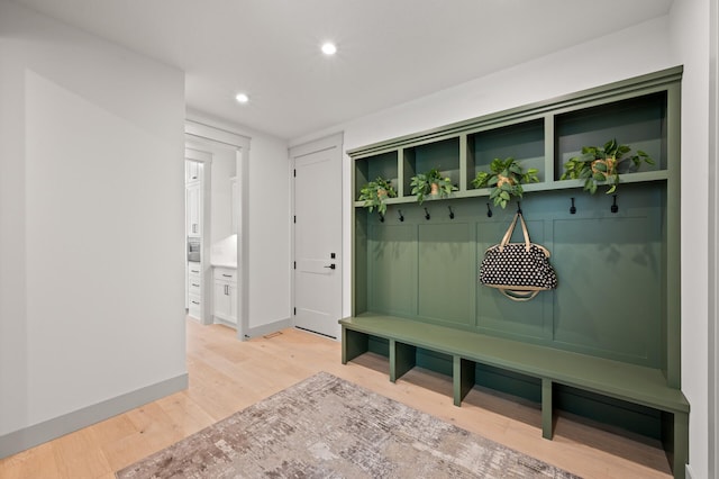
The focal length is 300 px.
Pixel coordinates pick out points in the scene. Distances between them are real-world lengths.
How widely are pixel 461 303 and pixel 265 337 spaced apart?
2.57 meters

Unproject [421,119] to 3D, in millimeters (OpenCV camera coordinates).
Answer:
(636, -1221, 3105)

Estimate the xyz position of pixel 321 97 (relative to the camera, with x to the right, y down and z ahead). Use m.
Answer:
(-0.38, -1.44, 3.08)

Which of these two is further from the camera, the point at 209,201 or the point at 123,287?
the point at 209,201

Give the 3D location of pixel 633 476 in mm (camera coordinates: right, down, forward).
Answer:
(1499, 1296, 1667)

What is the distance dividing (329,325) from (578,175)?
3070 millimetres

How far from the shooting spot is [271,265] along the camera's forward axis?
4230 mm

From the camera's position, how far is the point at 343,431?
2.07 metres

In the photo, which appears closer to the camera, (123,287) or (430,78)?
(123,287)

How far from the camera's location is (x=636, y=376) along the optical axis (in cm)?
187

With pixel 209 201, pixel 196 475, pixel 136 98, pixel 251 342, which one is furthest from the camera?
pixel 209 201

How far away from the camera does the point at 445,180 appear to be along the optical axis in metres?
2.63

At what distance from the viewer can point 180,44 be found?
7.36 ft

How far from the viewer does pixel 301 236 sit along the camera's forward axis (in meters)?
4.28

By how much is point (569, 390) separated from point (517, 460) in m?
0.80

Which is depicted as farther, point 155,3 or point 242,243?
point 242,243

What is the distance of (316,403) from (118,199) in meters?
2.17

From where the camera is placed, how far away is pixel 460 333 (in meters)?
2.70

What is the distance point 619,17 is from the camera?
196 cm

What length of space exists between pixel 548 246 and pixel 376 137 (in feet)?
6.82

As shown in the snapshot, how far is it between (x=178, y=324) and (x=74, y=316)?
27.0 inches

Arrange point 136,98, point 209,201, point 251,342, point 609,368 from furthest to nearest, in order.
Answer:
1. point 209,201
2. point 251,342
3. point 136,98
4. point 609,368

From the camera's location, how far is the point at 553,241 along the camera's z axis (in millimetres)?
2334
